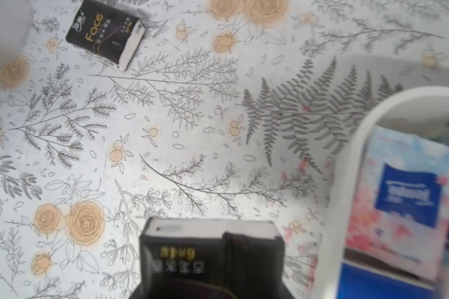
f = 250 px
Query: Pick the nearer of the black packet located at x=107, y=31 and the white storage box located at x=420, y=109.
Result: the white storage box
